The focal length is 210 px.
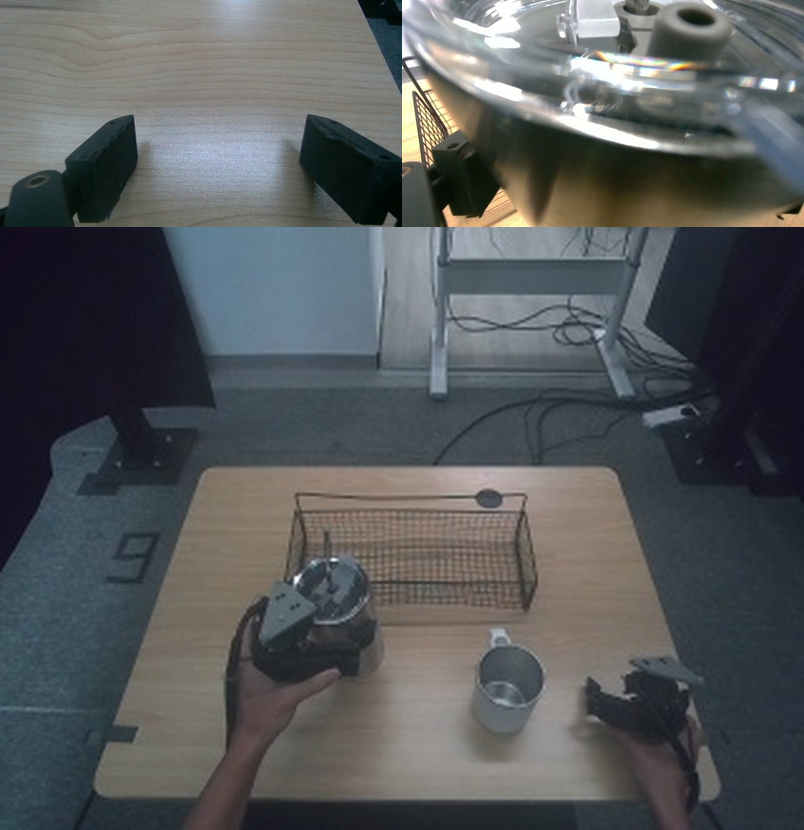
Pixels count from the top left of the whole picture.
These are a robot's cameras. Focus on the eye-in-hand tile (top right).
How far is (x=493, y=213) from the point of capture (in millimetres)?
229

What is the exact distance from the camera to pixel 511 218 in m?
0.226

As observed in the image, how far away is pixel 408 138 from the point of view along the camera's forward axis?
0.295 metres

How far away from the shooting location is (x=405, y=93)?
0.370 meters

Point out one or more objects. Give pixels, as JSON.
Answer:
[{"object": "grey rubber spout", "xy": [691, 29]}]

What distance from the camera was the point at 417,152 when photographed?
27.8cm
